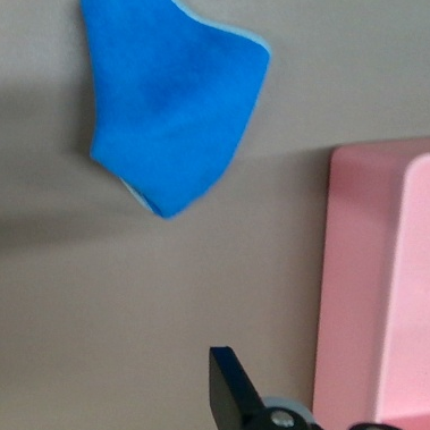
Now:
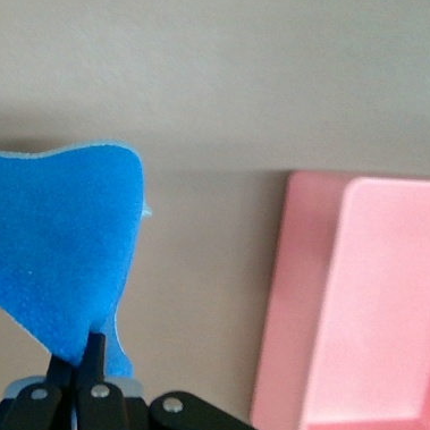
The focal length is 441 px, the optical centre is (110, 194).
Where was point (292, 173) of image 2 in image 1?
[335, 149]
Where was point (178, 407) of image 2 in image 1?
on the gripper
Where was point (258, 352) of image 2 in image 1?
[314, 347]
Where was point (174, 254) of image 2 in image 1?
[208, 253]
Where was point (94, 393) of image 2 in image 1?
on the gripper
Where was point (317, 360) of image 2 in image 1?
[386, 361]
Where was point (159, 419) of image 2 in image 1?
on the gripper
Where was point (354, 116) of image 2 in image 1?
[404, 71]
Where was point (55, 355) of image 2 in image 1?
on the gripper
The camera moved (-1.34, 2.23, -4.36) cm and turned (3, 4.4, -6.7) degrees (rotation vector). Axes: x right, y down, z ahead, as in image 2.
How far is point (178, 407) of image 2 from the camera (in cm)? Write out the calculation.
Same point in image 1: it moves with the camera, so can't triangulate
Estimated depth ~ 10.6 cm
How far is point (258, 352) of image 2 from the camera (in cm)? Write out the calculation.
Same point in image 1: (314, 347)
Lens distortion: small
With the camera's turn undone = (314, 347) rotated by (-3, -4.4, 6.7) degrees = (258, 389)
Parallax in y = 389 - 352 = 37 px
Pixels from centre = 389 - 194 = 195 px
Depth = (focal length * move down - pixels from centre * move ahead) / parallax = (441 * 2.23 - 195 * (-4.36)) / 37 = (983.43 - (-850.2)) / 37 = 1833.63 / 37 = 49.6 cm
